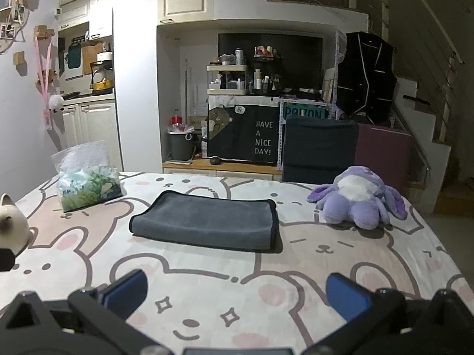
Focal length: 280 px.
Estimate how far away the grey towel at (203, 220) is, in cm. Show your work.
Actual size ~ 30.2 cm
Edges: (139, 214), (278, 227)
Size in pixels = sqrt((278 - 139)**2 + (227 - 214)**2) = 140 px
Distance from the camera = focal length * actual size / size in pixels = 280 * 30.2 / 140 = 60.4 cm
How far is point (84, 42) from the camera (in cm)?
232.7
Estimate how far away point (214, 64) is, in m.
2.068
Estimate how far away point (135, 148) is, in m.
2.375
